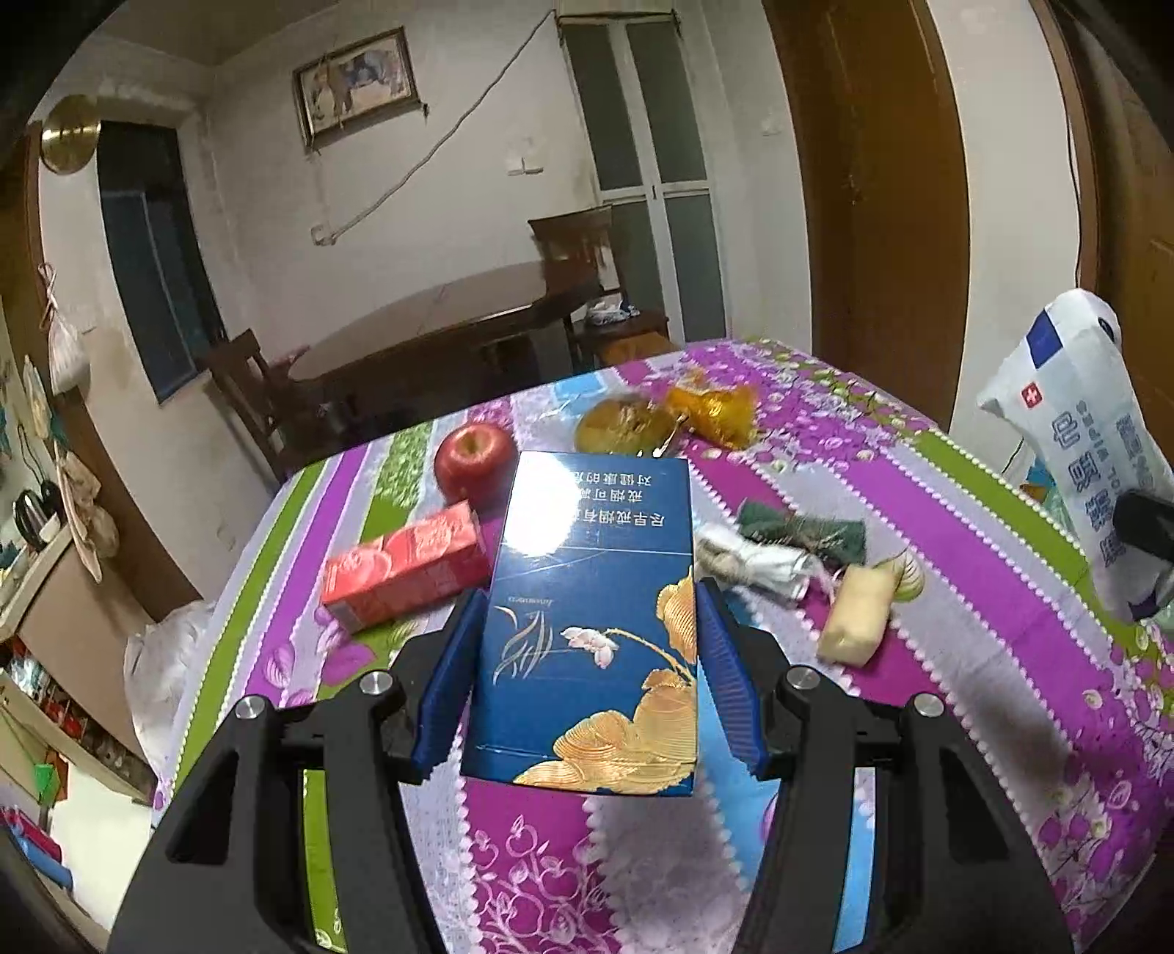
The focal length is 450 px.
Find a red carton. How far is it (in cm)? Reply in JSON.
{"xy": [404, 573], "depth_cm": 29.2}
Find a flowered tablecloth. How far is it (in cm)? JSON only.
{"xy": [954, 551], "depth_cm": 24.0}
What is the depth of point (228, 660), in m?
0.285
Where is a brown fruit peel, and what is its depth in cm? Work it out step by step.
Position in the image: (624, 426)
Edge pixels: (577, 424), (675, 424)
Size in the image = 675 − 577 = 98 px
Real size ≈ 9.1 cm
Distance from the camera = focal length × real size / size in the image = 450 × 9.1 / 98 = 41.8 cm
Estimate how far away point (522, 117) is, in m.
1.632
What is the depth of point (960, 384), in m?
1.179
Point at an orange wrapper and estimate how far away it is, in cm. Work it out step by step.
Position in the image: (716, 415)
Edge pixels: (670, 413), (755, 419)
Size in the image = √((755 − 670)² + (419 − 413)²) = 85 px
Real size ≈ 8.0 cm
Distance from the camera = focal length × real size / size in the image = 450 × 8.0 / 85 = 42.4 cm
